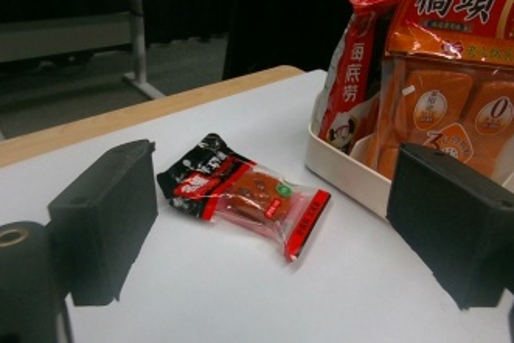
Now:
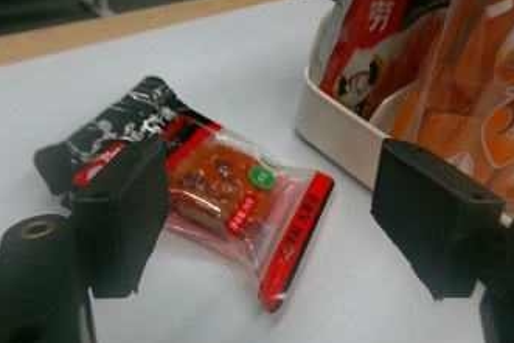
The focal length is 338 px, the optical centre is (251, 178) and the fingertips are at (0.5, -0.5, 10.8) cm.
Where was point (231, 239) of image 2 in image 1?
[267, 222]
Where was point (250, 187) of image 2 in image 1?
[277, 195]
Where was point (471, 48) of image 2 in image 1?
[400, 110]
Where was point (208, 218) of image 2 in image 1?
[253, 210]
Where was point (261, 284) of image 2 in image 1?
[286, 246]
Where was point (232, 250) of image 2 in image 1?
[268, 230]
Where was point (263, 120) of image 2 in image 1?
[283, 159]
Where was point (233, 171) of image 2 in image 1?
[266, 186]
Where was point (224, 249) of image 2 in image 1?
[263, 230]
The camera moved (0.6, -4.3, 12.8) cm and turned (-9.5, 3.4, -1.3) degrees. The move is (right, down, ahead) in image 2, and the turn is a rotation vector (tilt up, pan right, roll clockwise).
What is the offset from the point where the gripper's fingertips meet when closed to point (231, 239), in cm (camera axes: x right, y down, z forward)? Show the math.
Same point in image 1: (267, 222)
Lens distortion: small
Without the rotation = (267, 222) rotated by (9.5, -3.4, 1.3) degrees = (246, 166)
Shift in y = 166 − 239 = -73 px
Pixels from centre = 166 − 178 = -12 px
Depth = (focal length × move down − pixels from centre × move ahead) / shift = (338 × (-4.3) − (-12) × 12.8) / (-73) = (-1453.4 − (-153.6)) / (-73) = -1299.8 / (-73) = 17.8 cm
Right of the camera = (x − centre x) × depth / focal length = (231 − 251) × 17.8 / 338 = -1.1 cm
Down from the camera = (y − centre y) × depth / focal length = (239 − 178) × 17.8 / 338 = 3.2 cm
From the fingertips = (right, down, depth) − fingertips = (-1.1, 3.2, 17.8) − (0.5, -0.5, 10.8) = (-1.6, 3.7, 7.0) cm
Between the fingers? no
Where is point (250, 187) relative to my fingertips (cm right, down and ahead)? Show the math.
Same point in image 1: (277, 195)
Lens distortion: small
Without the rotation = (277, 195) rotated by (9.5, -3.4, 1.3) degrees = (257, 139)
Shift in y = 139 − 187 = -48 px
Pixels from centre = 139 − 178 = -39 px
Depth = (focal length × move down − pixels from centre × move ahead) / shift = (338 × (-4.3) − (-39) × 12.8) / (-48) = (-1453.4 − (-499.2)) / (-48) = -954.2 / (-48) = 19.9 cm
Right of the camera = (x − centre x) × depth / focal length = (250 − 251) × 19.9 / 338 = -0.1 cm
Down from the camera = (y − centre y) × depth / focal length = (187 − 178) × 19.9 / 338 = 0.5 cm
From the fingertips = (right, down, depth) − fingertips = (-0.1, 0.5, 19.9) − (0.5, -0.5, 10.8) = (-0.6, 1.0, 9.1) cm
Between the fingers? no
